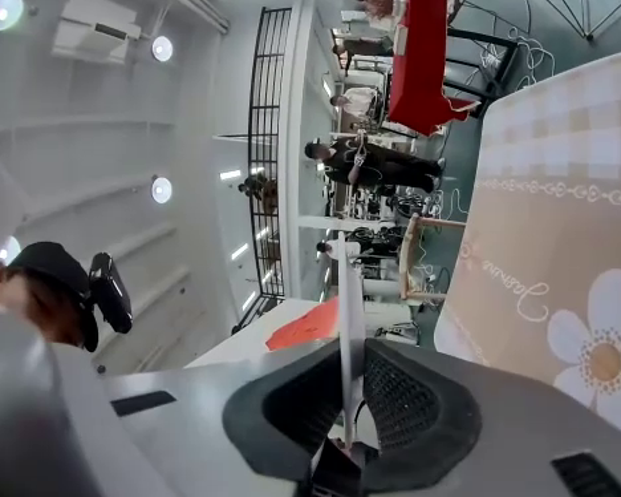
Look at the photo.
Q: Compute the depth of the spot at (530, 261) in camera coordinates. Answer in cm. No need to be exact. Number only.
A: 18
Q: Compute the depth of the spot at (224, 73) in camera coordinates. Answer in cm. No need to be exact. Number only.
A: 406
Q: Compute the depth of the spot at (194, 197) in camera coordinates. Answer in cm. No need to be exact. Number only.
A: 549
